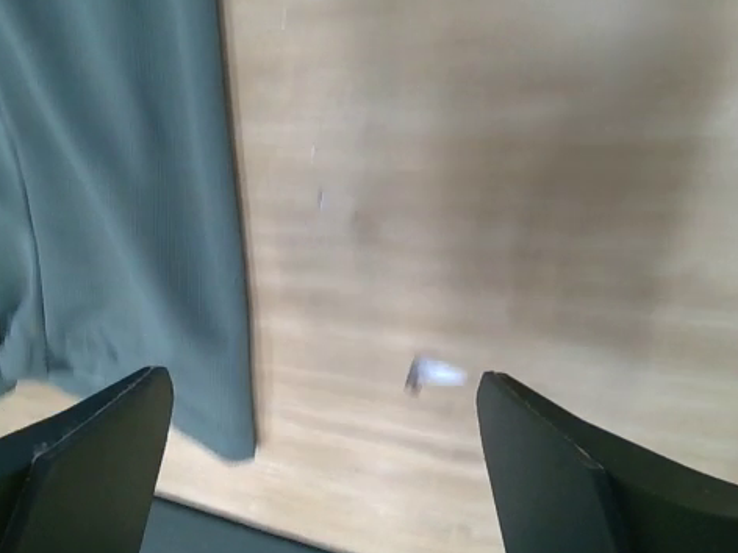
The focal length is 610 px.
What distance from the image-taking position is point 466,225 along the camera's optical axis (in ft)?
0.53

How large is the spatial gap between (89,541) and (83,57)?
150mm

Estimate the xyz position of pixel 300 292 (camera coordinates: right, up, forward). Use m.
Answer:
(-0.021, -0.005, 0.192)

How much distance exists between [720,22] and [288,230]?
4.53 inches

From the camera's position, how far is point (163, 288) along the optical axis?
0.20 meters

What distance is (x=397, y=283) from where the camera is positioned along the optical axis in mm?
176

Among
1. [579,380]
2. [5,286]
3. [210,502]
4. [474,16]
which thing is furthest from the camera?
[210,502]

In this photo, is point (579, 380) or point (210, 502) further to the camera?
point (210, 502)

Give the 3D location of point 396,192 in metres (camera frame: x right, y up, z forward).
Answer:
(0.007, 0.022, 0.164)

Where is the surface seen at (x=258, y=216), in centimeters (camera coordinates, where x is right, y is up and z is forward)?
(-3.4, 1.8, 18.6)

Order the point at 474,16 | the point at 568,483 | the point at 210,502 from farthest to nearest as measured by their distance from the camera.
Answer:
the point at 210,502, the point at 474,16, the point at 568,483

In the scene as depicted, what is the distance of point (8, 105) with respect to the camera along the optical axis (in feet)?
0.66

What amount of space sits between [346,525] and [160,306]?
0.360ft

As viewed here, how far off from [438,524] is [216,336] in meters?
0.10

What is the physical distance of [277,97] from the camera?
6.56 inches

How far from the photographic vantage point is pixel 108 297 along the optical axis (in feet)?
0.72

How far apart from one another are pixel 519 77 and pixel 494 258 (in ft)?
0.15

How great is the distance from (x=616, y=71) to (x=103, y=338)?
0.639 ft

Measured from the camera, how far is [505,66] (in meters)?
0.14

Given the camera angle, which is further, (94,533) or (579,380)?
(579,380)

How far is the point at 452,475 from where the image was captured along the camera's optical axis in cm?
19.8

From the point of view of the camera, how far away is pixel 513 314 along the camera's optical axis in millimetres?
166
